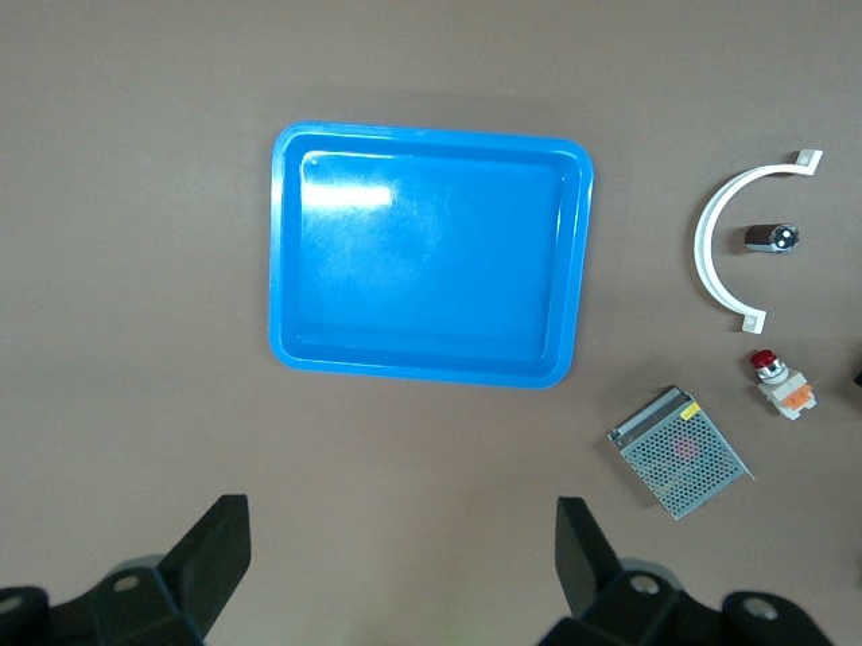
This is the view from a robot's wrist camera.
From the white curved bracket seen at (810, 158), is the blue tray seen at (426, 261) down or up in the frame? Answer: down
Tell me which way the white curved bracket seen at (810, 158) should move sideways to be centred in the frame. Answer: left
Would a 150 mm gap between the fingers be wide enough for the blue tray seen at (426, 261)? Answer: No
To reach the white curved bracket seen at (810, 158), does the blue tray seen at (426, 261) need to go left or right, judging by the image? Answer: right
